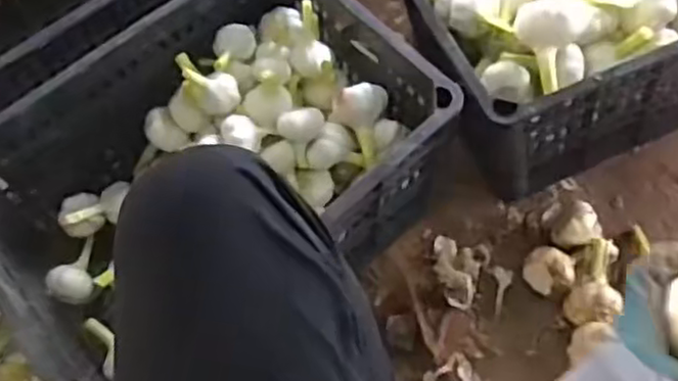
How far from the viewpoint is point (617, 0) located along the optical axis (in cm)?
72.5

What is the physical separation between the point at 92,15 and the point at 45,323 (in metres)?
0.327

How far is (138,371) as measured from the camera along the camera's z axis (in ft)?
1.400

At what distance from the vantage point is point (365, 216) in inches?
29.10

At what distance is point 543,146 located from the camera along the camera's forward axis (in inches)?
31.72

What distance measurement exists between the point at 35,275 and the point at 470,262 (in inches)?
20.12

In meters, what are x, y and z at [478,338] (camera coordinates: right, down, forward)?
(0.152, 0.159, 0.797)

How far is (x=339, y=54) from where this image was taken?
2.627ft

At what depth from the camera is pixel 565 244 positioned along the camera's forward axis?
82.7cm

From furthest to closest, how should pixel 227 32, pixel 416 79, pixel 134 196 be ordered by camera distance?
pixel 227 32 > pixel 416 79 > pixel 134 196

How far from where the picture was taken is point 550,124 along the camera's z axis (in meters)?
0.757

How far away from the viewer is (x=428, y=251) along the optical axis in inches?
33.63

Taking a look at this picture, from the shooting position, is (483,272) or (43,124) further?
(483,272)

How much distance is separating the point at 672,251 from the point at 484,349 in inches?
14.93

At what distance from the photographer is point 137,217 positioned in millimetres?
410

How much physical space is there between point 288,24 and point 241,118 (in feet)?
0.416

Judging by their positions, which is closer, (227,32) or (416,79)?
(416,79)

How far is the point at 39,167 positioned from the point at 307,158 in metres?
0.296

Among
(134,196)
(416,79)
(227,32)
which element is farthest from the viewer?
(227,32)

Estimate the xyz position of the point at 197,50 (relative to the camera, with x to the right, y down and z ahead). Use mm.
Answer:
(-163, -162, 791)

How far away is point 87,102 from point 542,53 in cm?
48.5

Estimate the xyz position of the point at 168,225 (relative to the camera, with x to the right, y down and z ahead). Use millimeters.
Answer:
(-100, 19, 414)
